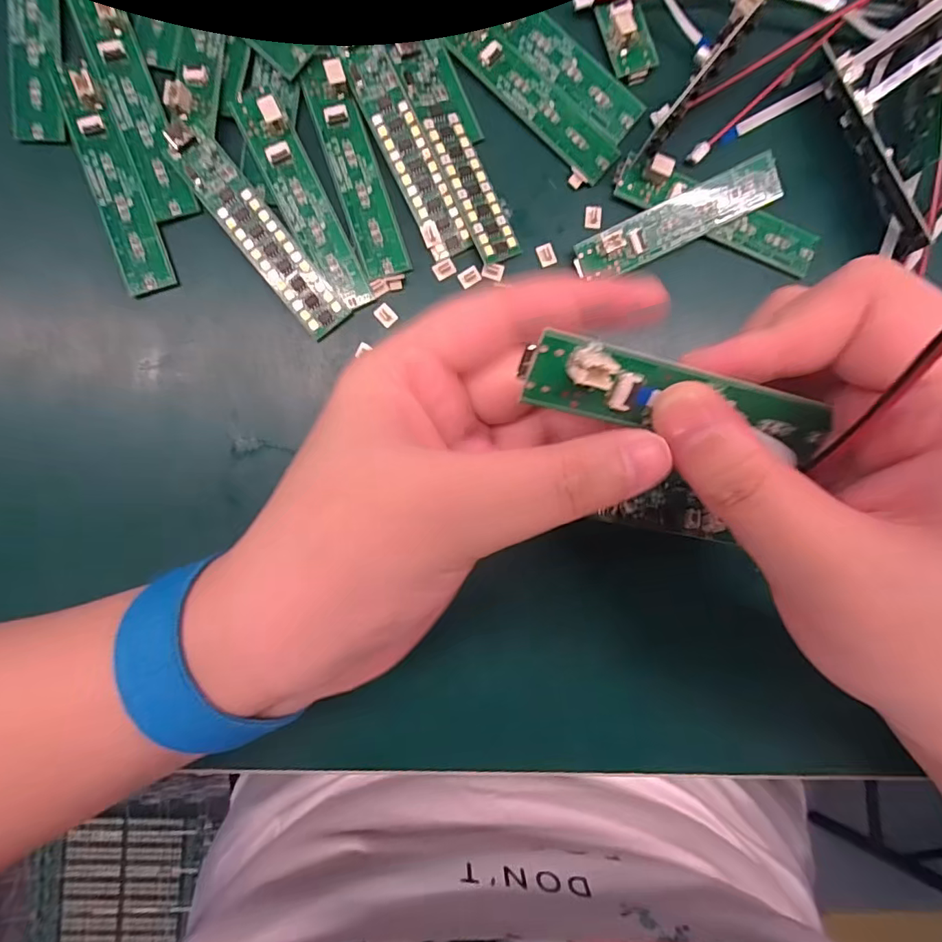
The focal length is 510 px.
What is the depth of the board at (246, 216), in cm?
18.6
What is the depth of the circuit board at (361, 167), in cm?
18.9
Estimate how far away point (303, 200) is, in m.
0.18
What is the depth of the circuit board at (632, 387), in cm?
12.2
